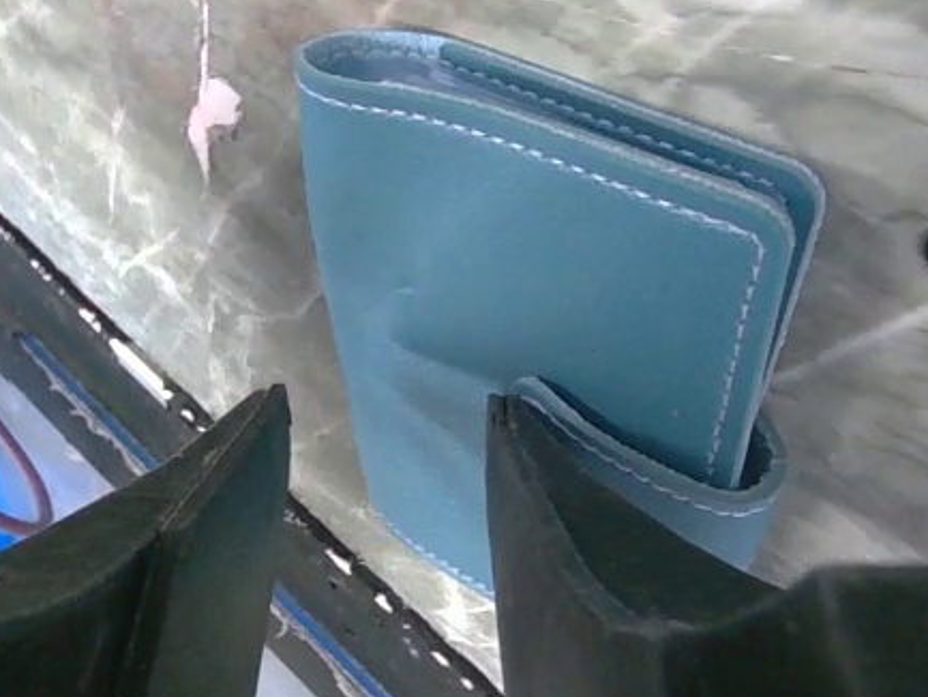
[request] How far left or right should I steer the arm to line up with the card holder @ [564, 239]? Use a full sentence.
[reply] The left/right gap between the gripper fingers and the card holder @ [564, 239] measures 2.5 centimeters to the right.
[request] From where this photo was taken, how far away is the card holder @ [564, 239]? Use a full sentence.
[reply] The distance from the camera to the card holder @ [564, 239] is 12.2 centimeters.
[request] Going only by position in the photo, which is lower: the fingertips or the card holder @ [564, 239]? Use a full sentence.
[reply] In the photo, the fingertips appear lower than the card holder @ [564, 239].
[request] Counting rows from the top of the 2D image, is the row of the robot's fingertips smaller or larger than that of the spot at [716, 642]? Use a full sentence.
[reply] The row number is smaller for the robot's fingertips.
